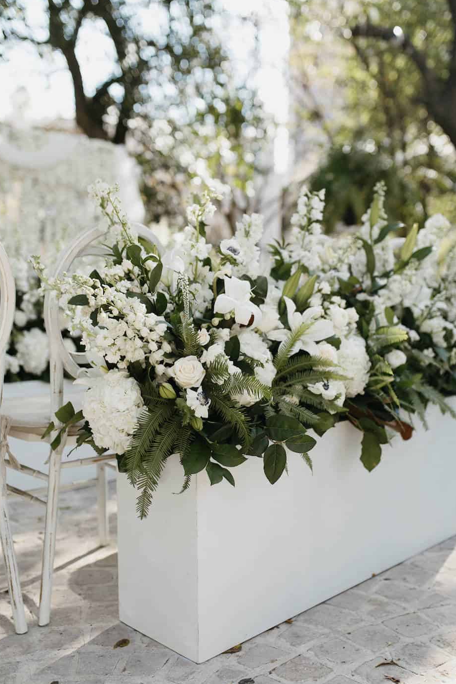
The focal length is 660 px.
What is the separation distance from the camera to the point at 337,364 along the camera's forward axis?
1827 mm

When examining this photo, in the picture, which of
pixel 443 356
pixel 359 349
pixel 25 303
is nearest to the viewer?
pixel 359 349

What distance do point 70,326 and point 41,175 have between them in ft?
12.5

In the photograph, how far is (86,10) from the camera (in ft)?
15.7

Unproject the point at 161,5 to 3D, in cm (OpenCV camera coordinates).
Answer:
(-51, -256, 500)

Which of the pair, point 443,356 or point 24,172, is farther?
point 24,172

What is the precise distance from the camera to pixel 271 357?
5.65 feet

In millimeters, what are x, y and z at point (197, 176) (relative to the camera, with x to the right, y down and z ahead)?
(-93, -514, 2037)

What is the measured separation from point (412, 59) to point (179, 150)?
222 centimetres

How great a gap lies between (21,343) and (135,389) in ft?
5.67

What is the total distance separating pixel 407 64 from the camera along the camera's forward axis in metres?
7.40

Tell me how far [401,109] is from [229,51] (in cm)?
290

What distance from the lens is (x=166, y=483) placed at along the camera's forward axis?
1.70 metres

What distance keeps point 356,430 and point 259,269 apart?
0.60 metres

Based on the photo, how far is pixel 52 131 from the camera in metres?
5.21

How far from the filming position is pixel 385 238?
7.90 feet

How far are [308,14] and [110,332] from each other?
250 inches

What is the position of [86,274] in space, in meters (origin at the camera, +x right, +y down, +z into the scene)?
(-0.49, -0.23, 2.28)

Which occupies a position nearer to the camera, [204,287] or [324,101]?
[204,287]

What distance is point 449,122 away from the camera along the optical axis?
521cm

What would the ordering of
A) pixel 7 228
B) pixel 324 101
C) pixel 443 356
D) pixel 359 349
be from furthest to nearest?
pixel 324 101 → pixel 7 228 → pixel 443 356 → pixel 359 349

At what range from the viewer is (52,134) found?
4991 mm

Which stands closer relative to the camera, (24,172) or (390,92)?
(24,172)
